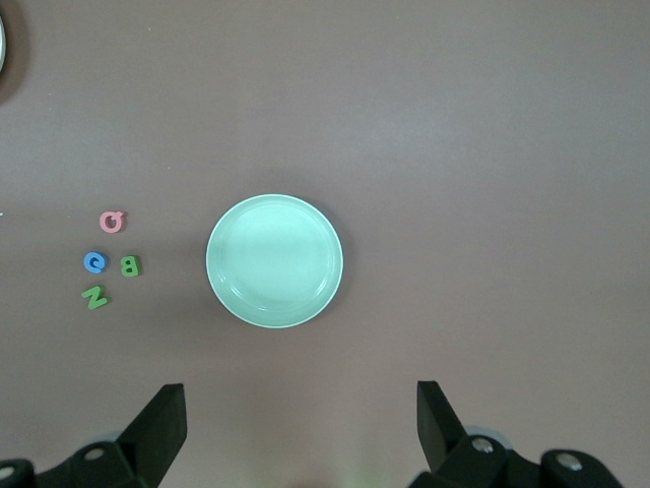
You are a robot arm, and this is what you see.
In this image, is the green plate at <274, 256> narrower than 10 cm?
No.
